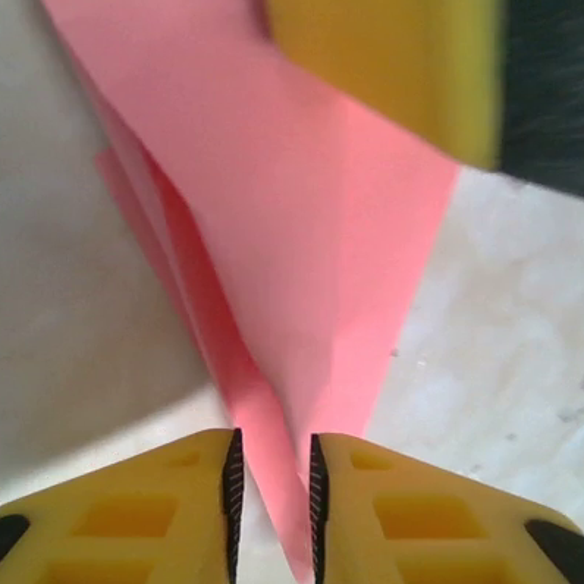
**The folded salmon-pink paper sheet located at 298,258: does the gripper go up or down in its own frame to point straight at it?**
up

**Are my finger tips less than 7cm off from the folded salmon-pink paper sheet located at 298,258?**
yes

